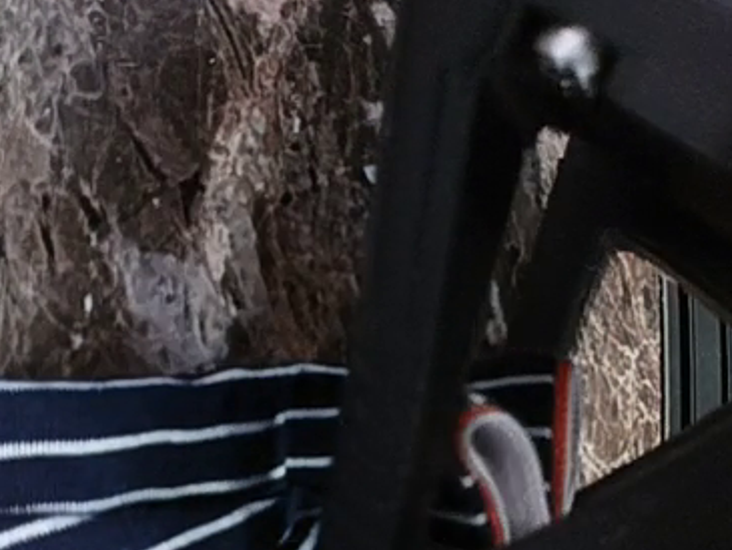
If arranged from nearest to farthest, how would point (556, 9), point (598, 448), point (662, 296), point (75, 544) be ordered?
point (556, 9), point (75, 544), point (598, 448), point (662, 296)

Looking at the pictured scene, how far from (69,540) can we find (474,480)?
0.047 meters

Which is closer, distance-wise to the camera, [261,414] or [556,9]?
[556,9]

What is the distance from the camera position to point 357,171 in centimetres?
11.3

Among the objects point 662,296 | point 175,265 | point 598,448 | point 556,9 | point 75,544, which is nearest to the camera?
point 556,9

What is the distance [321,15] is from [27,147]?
0.185ft

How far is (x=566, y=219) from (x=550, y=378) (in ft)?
0.076

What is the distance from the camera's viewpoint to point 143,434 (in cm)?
7.9

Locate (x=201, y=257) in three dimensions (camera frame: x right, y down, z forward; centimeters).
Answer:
(-2.3, -0.3, 9.3)

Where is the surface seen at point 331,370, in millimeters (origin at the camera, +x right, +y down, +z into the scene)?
(-5, 14, 102)

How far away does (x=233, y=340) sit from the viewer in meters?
0.094

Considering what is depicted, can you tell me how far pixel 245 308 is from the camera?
96 millimetres

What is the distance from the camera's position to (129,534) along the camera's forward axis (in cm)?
7.5

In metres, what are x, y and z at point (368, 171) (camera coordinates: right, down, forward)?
(0.000, -0.017, 0.114)

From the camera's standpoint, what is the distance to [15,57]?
0.262 feet

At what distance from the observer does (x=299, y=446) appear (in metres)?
0.094

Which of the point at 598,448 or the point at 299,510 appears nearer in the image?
the point at 299,510

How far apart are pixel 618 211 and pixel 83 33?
7.8 centimetres

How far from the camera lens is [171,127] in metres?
0.093

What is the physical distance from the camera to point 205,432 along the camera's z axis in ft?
0.279

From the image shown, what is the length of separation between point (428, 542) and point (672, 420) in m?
0.119

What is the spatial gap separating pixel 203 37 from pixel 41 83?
2.7 centimetres
